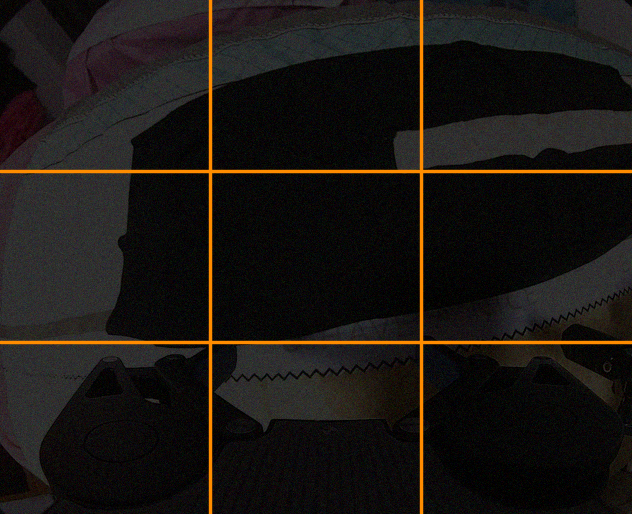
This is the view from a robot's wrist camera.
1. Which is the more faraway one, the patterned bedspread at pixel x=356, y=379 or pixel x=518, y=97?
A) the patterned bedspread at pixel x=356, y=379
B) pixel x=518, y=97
B)
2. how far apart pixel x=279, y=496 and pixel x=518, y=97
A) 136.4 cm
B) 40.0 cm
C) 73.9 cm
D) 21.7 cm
B)
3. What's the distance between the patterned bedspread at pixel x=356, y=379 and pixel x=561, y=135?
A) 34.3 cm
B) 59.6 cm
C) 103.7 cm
A)
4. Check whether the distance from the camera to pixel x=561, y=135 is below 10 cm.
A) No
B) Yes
A)
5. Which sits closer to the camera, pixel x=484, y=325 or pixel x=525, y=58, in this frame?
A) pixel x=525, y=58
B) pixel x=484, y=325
B)
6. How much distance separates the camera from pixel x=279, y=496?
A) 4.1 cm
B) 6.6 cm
A)
